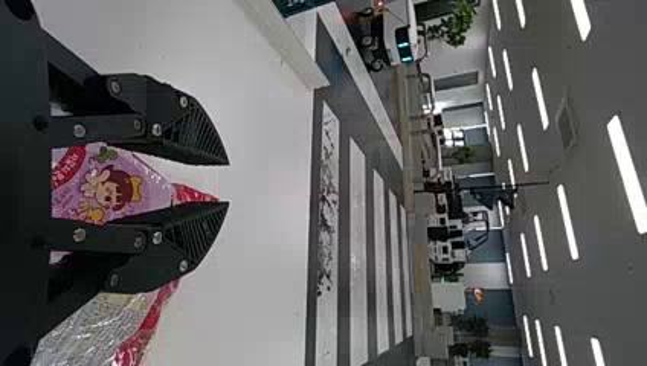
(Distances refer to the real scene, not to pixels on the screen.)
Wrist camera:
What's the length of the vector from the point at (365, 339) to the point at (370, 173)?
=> roughly 1.90 m
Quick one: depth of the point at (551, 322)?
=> roughly 7.37 m
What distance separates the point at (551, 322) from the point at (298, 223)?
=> roughly 9.00 m
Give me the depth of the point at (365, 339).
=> roughly 3.32 m
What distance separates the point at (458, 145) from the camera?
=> roughly 14.78 m
